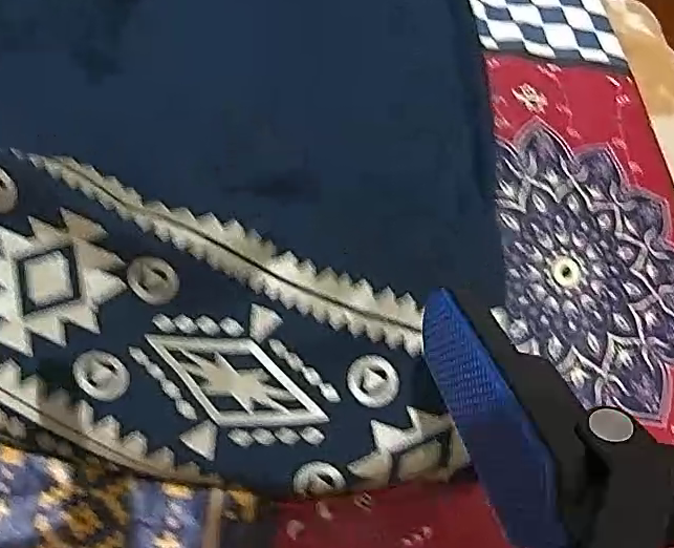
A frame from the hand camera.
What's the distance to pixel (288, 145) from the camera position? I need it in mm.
174 mm.

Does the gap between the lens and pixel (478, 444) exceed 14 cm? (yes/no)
No.

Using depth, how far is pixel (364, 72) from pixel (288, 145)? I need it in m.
0.029 m.

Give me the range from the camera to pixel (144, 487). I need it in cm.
17.1 cm.

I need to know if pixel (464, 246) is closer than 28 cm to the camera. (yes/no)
Yes.

